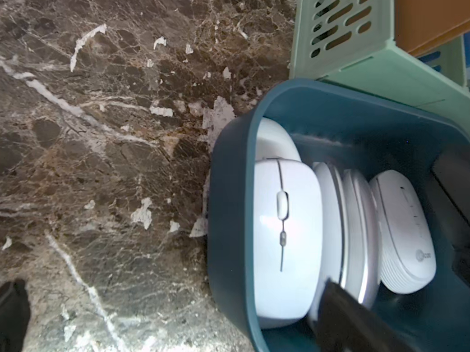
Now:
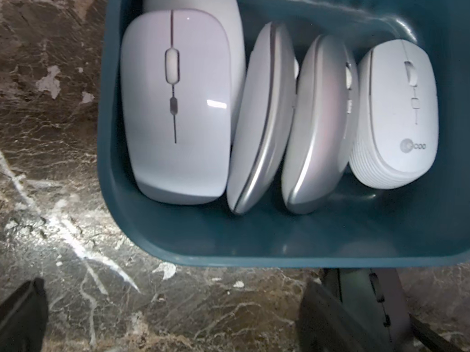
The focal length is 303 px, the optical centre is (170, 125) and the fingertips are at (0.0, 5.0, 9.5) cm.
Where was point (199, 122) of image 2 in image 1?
[300, 252]
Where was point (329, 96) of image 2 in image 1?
[367, 219]
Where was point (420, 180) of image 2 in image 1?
[429, 284]
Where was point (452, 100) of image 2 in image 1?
[434, 216]
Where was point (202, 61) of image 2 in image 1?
[303, 201]
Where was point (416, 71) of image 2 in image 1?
[408, 194]
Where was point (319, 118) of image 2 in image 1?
[366, 238]
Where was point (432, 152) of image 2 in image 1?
[434, 260]
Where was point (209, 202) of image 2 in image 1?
[293, 323]
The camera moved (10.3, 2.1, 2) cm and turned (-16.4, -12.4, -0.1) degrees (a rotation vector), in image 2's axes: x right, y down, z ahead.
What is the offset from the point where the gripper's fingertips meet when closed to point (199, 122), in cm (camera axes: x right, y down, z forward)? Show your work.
Same point in image 1: (300, 252)
Lens distortion: small
With the camera's turn undone = (300, 252) rotated by (16.4, 12.4, 0.1) degrees = (372, 168)
Parallax in x = 372 - 199 = 173 px
Pixels from centre = 372 - 170 = 202 px
Depth = (focal length * move right - pixels from centre * move ahead) / parallax = (303 * 10.3 - 202 * 2) / 173 = (3120.9 - 404) / 173 = 2716.9 / 173 = 15.7 cm
Right of the camera = (x - centre x) * depth / focal length = (199 - 170) * 15.7 / 303 = 1.5 cm
Down from the camera = (y - centre y) * depth / focal length = (122 - 125) * 15.7 / 303 = -0.2 cm
Offset = (right, down, depth) - fingertips = (1.5, -0.2, 15.7) - (0.0, 5.0, 9.5) = (1.5, -5.2, 6.2) cm
Is that point where the fingertips would close? no
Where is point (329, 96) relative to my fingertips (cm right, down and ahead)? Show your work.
Same point in image 1: (367, 219)
Lens distortion: small
With the camera's turn undone = (367, 219) rotated by (16.4, 12.4, 0.1) degrees = (463, 138)
Parallax in x = 463 - 329 = 134 px
Pixels from centre = 463 - 170 = 293 px
Depth = (focal length * move right - pixels from centre * move ahead) / parallax = (303 * 10.3 - 293 * 2) / 134 = (3120.9 - 586) / 134 = 2534.9 / 134 = 18.9 cm
Right of the camera = (x - centre x) * depth / focal length = (329 - 170) * 18.9 / 303 = 9.9 cm
Down from the camera = (y - centre y) * depth / focal length = (96 - 125) * 18.9 / 303 = -1.8 cm
Offset = (right, down, depth) - fingertips = (9.9, -1.8, 18.9) - (0.0, 5.0, 9.5) = (9.9, -6.8, 9.4) cm
Is that point where the fingertips would close? no
